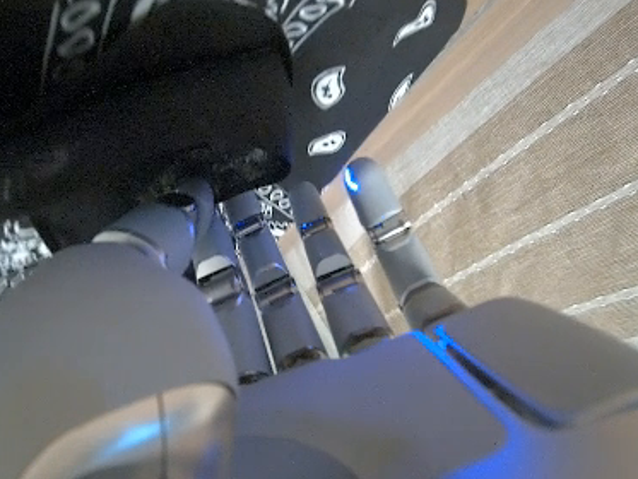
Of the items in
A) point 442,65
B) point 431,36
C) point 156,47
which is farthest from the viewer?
point 442,65

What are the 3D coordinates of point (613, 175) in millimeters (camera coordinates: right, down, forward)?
(345, -69, 567)

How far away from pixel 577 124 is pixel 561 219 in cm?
11.8

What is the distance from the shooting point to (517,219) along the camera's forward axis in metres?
0.66

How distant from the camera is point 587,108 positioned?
1.832 feet

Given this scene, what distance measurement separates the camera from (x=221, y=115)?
0.439ft

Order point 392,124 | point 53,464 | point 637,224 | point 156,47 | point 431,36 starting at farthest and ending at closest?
point 637,224
point 392,124
point 431,36
point 156,47
point 53,464

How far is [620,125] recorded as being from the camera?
546 millimetres

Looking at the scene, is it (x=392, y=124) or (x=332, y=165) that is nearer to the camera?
(x=332, y=165)

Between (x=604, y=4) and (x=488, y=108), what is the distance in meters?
0.14

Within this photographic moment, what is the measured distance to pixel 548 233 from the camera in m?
0.63

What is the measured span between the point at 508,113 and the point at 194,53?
1.896 ft

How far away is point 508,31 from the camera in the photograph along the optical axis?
17.81 inches

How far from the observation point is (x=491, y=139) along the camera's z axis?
638mm

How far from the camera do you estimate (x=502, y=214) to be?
0.67m

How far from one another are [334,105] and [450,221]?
1.813 ft

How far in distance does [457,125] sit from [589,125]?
0.509ft

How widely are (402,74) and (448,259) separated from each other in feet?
1.84

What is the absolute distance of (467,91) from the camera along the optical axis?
1.991 ft

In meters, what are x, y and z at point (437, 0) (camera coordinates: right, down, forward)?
(0.051, -0.101, 0.200)

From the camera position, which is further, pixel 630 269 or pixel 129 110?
pixel 630 269

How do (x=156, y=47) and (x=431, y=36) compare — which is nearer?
(x=156, y=47)

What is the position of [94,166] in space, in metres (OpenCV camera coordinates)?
(-0.079, -0.024, 0.122)
